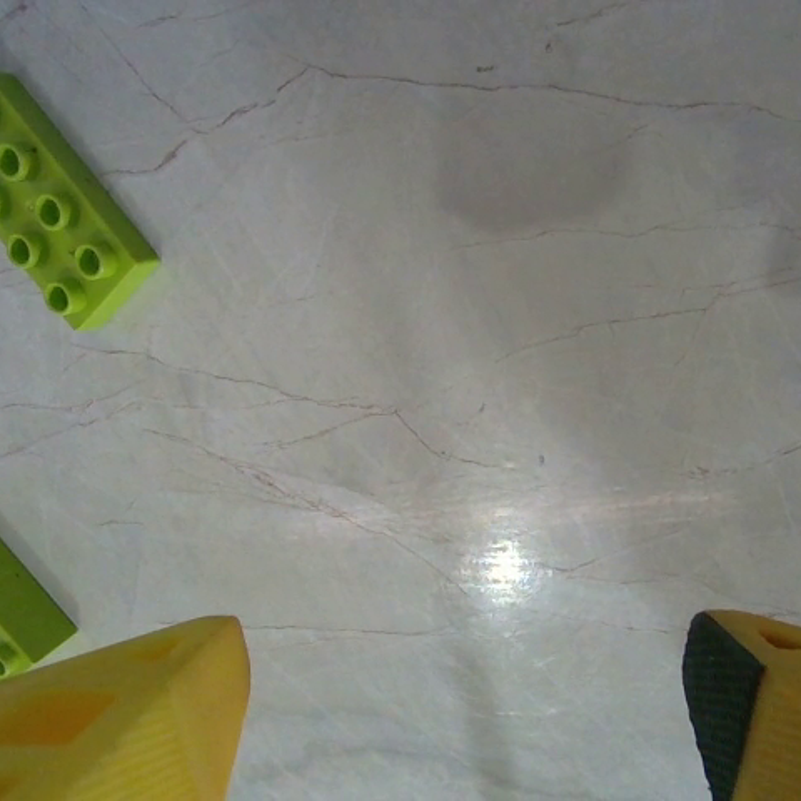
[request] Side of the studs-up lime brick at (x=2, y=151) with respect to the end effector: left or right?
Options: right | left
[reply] left
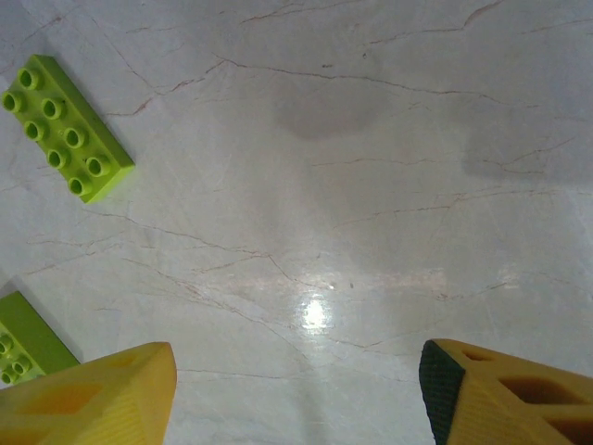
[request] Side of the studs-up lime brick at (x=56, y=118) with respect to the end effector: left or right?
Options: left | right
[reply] left
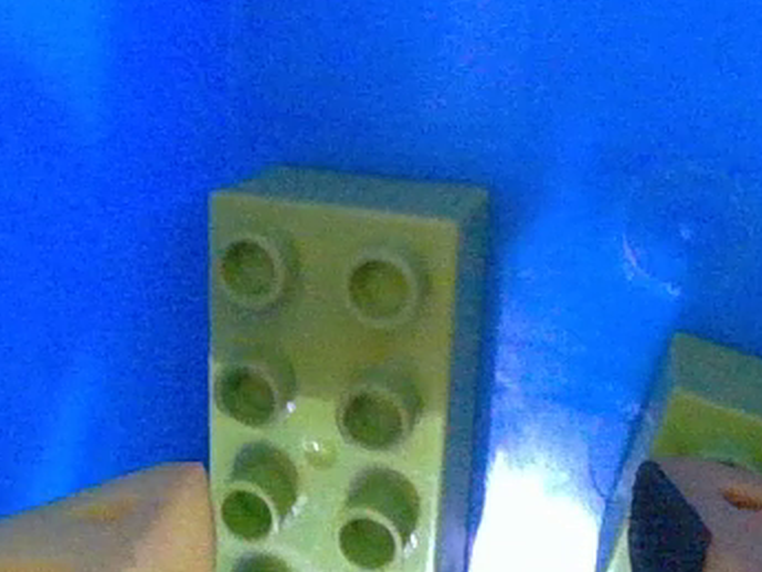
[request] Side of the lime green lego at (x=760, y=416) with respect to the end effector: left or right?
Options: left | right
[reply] right
